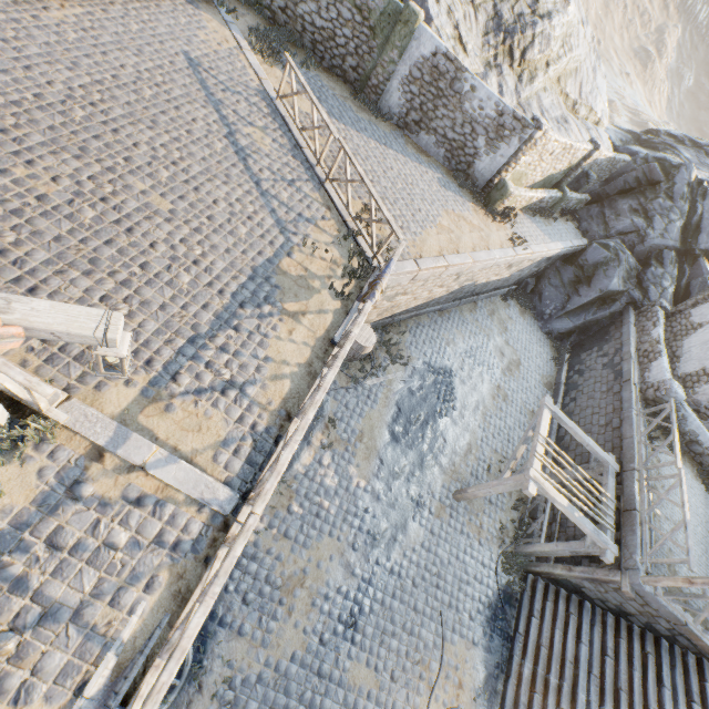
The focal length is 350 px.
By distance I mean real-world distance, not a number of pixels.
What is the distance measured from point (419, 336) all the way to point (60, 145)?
1166 cm

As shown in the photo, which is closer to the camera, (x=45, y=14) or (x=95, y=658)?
(x=95, y=658)

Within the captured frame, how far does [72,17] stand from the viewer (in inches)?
344

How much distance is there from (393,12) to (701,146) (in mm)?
24017

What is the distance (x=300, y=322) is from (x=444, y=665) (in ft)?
30.4

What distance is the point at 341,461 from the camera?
10195mm

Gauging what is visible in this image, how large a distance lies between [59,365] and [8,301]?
303 centimetres

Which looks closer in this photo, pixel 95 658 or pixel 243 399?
pixel 95 658

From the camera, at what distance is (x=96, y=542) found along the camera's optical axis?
451 cm

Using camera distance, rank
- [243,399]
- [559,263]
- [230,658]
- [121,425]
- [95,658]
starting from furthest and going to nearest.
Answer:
[559,263] > [230,658] > [243,399] > [121,425] > [95,658]

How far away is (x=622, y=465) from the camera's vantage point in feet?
38.7

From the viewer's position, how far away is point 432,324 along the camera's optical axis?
1509cm

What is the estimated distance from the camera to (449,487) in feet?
37.8

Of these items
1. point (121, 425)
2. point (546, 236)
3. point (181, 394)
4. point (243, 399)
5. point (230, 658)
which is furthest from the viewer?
point (546, 236)

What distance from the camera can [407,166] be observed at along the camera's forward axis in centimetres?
1347

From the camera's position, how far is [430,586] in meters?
9.70

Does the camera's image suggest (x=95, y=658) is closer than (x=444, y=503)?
Yes

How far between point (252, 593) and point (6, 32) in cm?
1317

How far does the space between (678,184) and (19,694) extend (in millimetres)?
27088

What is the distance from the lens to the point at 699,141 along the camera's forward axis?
23750mm

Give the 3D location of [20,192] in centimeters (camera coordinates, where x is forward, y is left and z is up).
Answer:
(612, 577, 280)

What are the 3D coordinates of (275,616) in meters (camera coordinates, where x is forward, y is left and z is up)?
(7.76, 1.73, -5.73)

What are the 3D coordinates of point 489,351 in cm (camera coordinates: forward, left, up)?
(1608, -610, 13)
